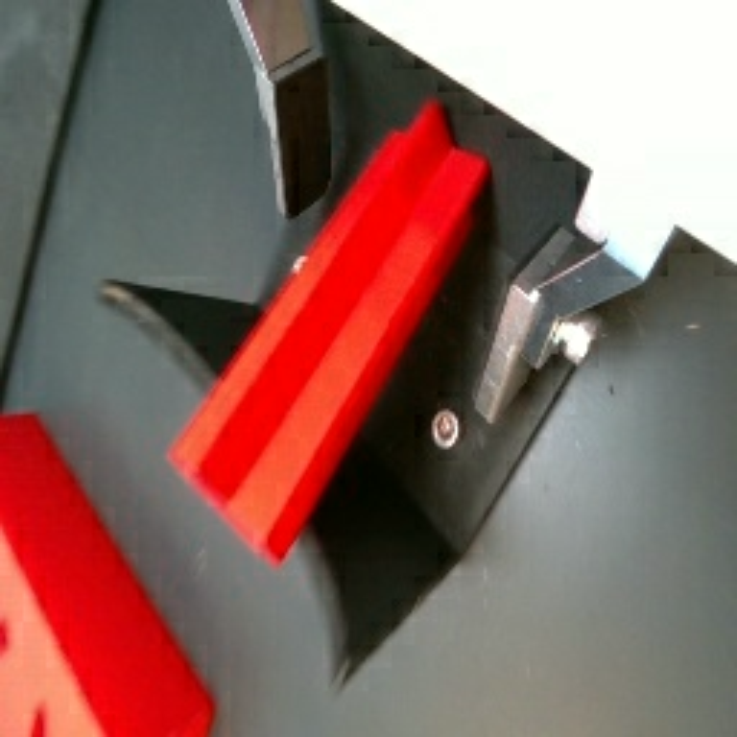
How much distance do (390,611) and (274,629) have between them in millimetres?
113

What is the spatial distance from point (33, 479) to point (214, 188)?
0.629 feet

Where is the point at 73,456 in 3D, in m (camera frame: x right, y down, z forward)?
(-0.196, 0.043, 0.306)

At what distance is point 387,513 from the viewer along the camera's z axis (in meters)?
0.146

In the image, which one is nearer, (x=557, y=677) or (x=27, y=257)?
(x=557, y=677)

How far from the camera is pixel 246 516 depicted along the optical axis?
10.2 cm

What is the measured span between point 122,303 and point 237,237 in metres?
0.082

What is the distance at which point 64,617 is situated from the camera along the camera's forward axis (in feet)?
0.749

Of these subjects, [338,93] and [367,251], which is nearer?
[367,251]

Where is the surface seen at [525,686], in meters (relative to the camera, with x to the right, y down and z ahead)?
(0.055, 0.079, 0.148)

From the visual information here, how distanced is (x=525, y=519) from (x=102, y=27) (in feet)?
1.081

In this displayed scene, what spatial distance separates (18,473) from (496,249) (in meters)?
0.308

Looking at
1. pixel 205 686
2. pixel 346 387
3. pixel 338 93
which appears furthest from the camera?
pixel 205 686

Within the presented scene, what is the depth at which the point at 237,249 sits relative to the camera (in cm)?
22.1

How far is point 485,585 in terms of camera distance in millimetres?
156

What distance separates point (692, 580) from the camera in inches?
4.92

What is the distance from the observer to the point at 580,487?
0.140 metres

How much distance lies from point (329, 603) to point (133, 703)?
0.162m

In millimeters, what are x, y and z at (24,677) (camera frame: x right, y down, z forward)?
(-175, 120, 234)

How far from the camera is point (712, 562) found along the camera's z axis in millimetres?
123

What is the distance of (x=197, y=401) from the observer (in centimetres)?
23.6

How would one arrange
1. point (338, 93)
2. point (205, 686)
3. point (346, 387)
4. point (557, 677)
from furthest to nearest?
point (205, 686) > point (338, 93) > point (557, 677) > point (346, 387)
